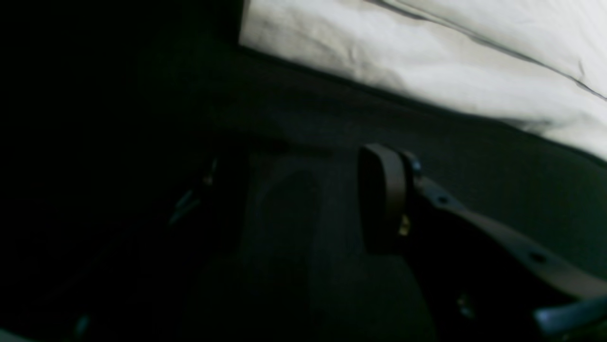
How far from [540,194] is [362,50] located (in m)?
0.17

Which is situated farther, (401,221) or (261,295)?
(261,295)

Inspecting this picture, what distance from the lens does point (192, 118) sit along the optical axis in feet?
0.44

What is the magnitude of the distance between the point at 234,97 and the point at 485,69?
174 millimetres

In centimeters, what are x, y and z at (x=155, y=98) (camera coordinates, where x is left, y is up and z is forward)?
(7.8, 3.8, 13.0)

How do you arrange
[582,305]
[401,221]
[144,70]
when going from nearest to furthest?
[582,305] < [401,221] < [144,70]

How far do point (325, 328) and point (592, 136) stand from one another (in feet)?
0.83

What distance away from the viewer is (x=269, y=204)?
0.457 feet

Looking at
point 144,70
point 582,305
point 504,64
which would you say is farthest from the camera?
point 504,64

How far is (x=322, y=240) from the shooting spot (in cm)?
14.5

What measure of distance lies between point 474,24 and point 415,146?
0.10 m

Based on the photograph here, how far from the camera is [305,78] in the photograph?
0.486 feet

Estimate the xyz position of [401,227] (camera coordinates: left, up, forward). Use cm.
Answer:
(-3.1, -1.8, 8.5)

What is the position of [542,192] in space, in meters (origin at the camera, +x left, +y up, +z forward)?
(-0.173, -0.014, 0.189)

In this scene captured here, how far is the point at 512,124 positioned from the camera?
0.18 meters

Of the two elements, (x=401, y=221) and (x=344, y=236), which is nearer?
(x=401, y=221)

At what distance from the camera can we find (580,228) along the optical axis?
0.20m

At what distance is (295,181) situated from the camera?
143 millimetres

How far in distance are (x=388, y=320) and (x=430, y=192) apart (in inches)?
4.32

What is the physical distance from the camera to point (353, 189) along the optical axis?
0.15m

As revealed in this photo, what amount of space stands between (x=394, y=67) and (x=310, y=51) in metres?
0.05

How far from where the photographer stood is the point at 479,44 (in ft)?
0.60

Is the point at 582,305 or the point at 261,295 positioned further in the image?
the point at 261,295
